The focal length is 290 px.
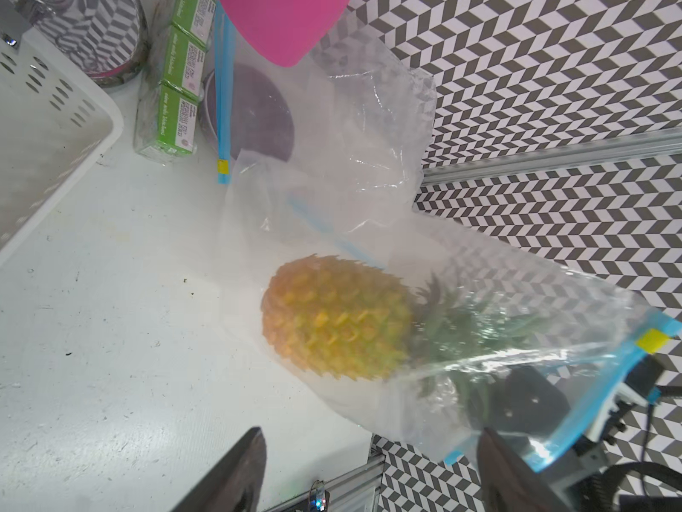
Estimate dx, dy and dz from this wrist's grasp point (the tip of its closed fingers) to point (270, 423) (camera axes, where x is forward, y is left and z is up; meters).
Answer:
(0.366, 0.118, -0.203)

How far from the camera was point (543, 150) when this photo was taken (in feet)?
2.05

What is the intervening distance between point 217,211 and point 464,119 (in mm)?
522

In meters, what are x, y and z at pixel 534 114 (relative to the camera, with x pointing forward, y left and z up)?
(0.546, -0.372, 0.254)

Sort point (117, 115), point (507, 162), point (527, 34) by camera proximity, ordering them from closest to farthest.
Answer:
point (117, 115)
point (527, 34)
point (507, 162)

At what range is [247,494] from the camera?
0.253 ft

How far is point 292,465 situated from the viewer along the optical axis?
497 millimetres

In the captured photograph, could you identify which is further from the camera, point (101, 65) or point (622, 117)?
point (622, 117)

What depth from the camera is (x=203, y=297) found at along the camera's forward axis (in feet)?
1.24

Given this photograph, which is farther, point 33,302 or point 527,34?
point 527,34

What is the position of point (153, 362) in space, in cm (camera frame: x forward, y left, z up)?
(33.8, 21.9, -11.8)

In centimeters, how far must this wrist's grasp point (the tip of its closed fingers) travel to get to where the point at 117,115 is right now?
28.6

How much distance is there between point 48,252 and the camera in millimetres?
277

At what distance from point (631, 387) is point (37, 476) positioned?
519 millimetres

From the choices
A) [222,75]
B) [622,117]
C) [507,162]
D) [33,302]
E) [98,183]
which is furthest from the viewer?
[507,162]

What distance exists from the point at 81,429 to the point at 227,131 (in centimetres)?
33.1

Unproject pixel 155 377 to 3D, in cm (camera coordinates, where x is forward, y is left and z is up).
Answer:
(34.0, 21.9, -13.6)

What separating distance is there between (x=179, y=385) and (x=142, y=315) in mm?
96

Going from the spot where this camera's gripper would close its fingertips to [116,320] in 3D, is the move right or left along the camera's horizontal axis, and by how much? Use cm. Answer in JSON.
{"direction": "left", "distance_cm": 24.5}

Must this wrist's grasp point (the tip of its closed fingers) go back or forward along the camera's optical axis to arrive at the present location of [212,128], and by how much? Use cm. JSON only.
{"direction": "forward", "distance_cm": 23.5}

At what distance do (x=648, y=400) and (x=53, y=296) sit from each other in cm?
51.4

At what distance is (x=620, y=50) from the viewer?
39.9 centimetres

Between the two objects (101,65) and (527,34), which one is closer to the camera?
(101,65)

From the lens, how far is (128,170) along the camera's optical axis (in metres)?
0.32

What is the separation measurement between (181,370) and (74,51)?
0.32m

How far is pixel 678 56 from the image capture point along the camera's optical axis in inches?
15.22

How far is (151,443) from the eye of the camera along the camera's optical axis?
0.34 m
